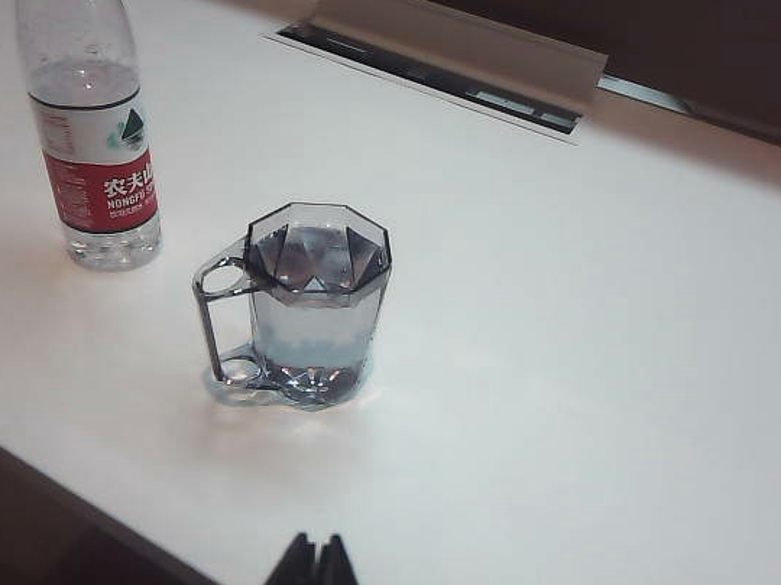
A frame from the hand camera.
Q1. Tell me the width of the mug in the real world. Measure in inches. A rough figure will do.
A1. 4 in.

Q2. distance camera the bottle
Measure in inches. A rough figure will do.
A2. 14 in.

